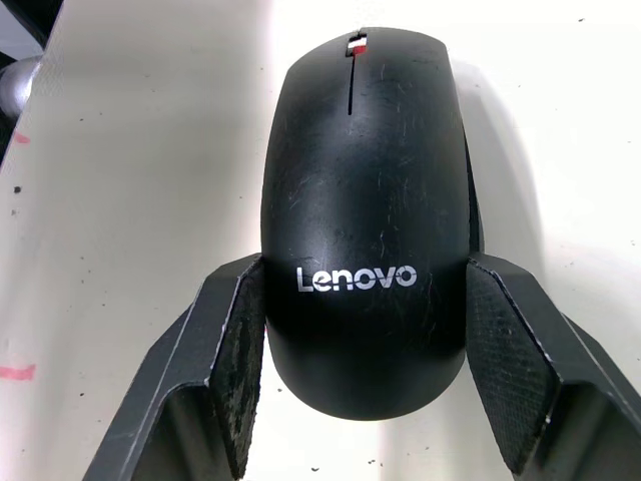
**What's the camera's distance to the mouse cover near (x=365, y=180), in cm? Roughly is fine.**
The camera is 9 centimetres from the mouse cover near (x=365, y=180).

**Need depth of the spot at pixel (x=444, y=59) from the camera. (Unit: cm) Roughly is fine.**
12 centimetres from the camera.

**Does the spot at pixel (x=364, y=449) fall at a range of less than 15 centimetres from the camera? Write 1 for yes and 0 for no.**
1

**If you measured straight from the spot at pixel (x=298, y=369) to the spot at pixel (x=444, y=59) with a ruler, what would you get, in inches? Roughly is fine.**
Somewhere around 4 inches.

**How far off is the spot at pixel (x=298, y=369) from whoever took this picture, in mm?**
Around 89 millimetres.

